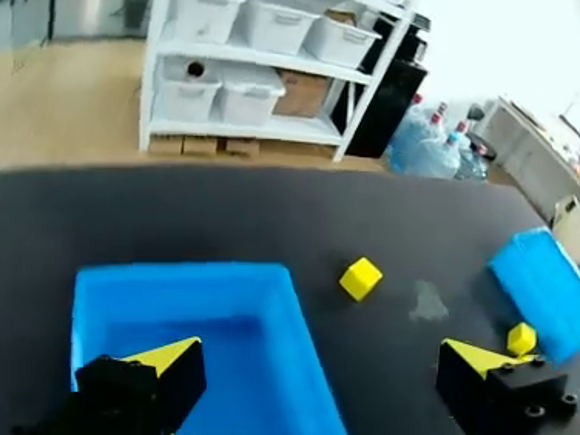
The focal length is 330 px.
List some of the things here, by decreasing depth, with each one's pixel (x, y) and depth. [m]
white metal shelf: [321, 130], 1.771 m
cardboard box: [304, 96], 1.652 m
cardboard box: [192, 145], 1.479 m
white plastic storage bin: [250, 93], 1.393 m
white plastic storage bin: [333, 42], 1.341 m
white plastic storage bin: [179, 96], 1.275 m
white metal shelf: [236, 50], 1.200 m
yellow cube: [522, 340], 0.366 m
yellow cube: [363, 276], 0.349 m

